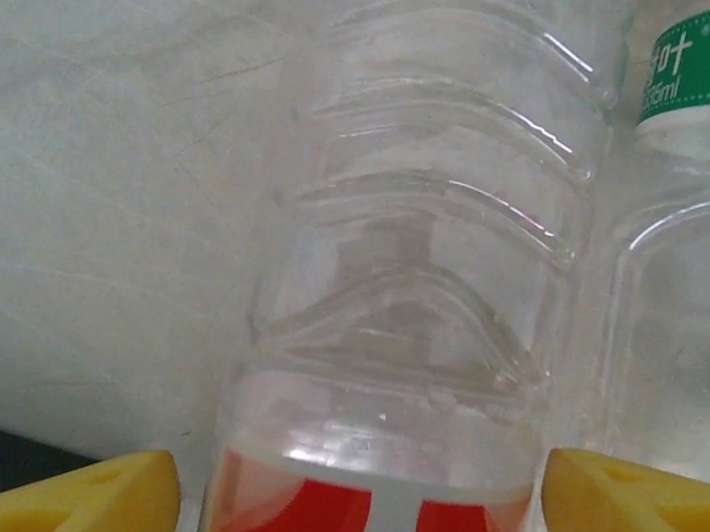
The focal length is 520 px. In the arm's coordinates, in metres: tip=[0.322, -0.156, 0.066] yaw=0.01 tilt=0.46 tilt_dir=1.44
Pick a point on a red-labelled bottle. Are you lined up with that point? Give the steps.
Red-labelled bottle: at (417, 267)
Spot straight below the gripper: (361, 478)
Error right in the image ≈ 0.018 m
Error up in the image ≈ 0.039 m
Image right, in the arm's axes = (cos(yaw), sin(yaw)) = (cos(0.01), sin(0.01)) = (1.000, 0.010)
Image up, in the arm's axes = (-sin(yaw), cos(yaw)) = (-0.010, 1.000)
Move = error right * image right + error up * image up = 0.018 * (1.000, 0.010) + 0.039 * (-0.010, 1.000) = (0.018, 0.039) m
Goal = tip + move = (0.322, -0.156) + (0.018, 0.039) = (0.340, -0.117) m
Distance to move = sqrt(0.018^2 + 0.039^2) = 0.043 m
Lined up (within 0.02 m)? 0.043 >= 0.02, so no
